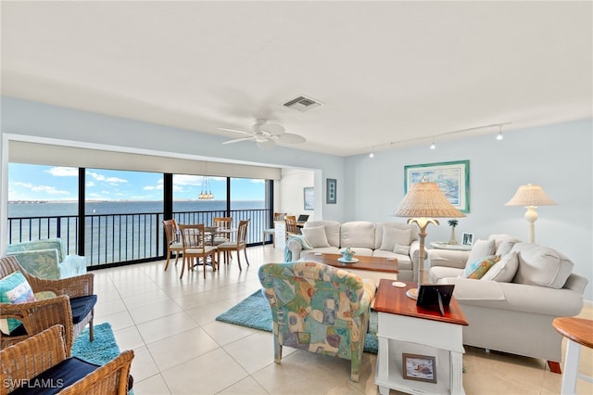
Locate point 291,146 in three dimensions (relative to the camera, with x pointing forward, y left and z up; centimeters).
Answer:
(529, 10, 104)

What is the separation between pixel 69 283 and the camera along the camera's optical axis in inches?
90.5

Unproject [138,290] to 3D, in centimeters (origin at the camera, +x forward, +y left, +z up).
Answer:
(376, 231, -136)

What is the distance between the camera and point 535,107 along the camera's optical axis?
9.78ft

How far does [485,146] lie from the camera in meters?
4.35

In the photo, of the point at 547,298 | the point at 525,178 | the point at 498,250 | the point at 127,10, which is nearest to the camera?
the point at 127,10

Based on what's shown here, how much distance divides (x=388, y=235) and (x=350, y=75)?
3208 mm

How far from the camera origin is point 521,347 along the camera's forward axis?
6.82ft

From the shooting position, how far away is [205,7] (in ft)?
4.70

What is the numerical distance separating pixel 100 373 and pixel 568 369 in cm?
218

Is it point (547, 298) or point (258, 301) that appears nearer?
point (547, 298)

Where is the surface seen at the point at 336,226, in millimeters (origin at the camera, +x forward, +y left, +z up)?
(5105, -801, -580)

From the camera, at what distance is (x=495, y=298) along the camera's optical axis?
2094mm

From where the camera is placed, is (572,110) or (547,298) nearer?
(547,298)

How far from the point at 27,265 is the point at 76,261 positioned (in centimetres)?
76

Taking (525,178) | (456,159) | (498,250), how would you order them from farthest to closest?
1. (456,159)
2. (525,178)
3. (498,250)

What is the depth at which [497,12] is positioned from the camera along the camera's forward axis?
1.47 m

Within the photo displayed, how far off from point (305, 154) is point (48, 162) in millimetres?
4485

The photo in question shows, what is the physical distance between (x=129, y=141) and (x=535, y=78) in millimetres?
4524

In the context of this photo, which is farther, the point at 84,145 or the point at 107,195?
the point at 107,195

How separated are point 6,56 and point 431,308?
354cm

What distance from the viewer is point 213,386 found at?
6.06ft

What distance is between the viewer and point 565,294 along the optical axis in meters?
1.99
